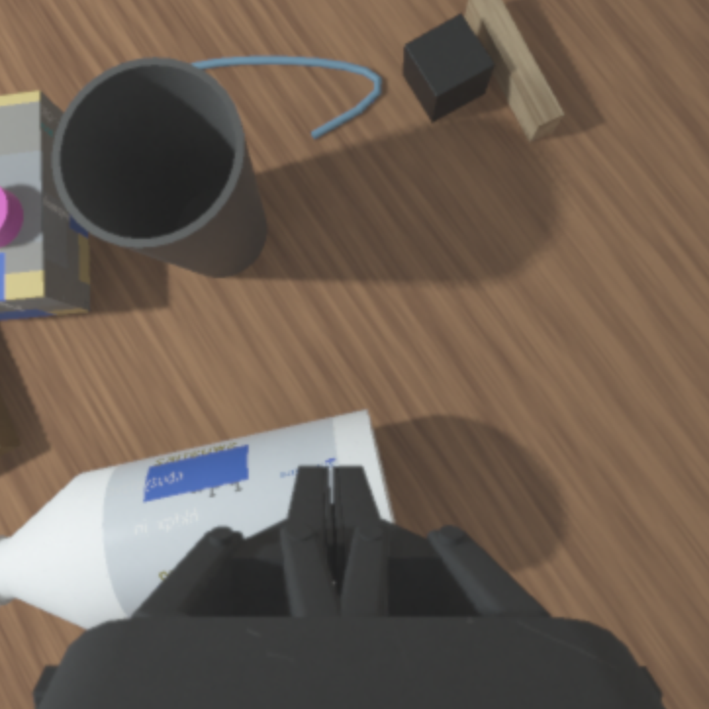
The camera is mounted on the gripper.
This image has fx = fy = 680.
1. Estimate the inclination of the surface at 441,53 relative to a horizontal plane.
roughly 0 degrees
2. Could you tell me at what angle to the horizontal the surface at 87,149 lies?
roughly 84 degrees
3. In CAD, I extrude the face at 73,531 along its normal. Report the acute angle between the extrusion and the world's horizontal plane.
roughly 69 degrees
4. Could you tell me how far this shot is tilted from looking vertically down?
roughly 5 degrees
